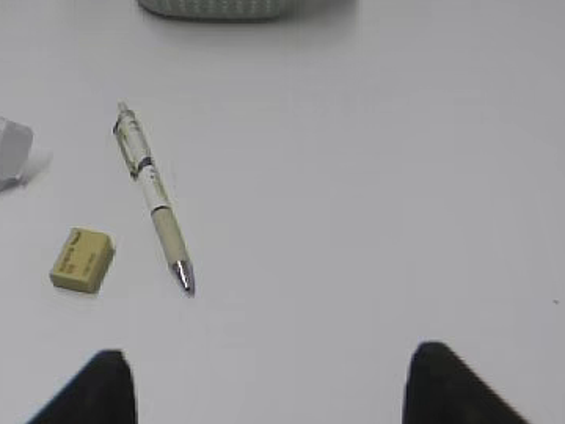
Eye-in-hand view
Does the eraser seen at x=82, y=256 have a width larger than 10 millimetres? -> Yes.
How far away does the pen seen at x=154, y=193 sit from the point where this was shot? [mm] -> It's roughly 432 millimetres from the lens.
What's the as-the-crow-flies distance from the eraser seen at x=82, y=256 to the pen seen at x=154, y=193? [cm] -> Roughly 5.7 centimetres in a straight line.
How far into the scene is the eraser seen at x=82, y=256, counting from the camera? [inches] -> The eraser seen at x=82, y=256 sits about 15.7 inches away.
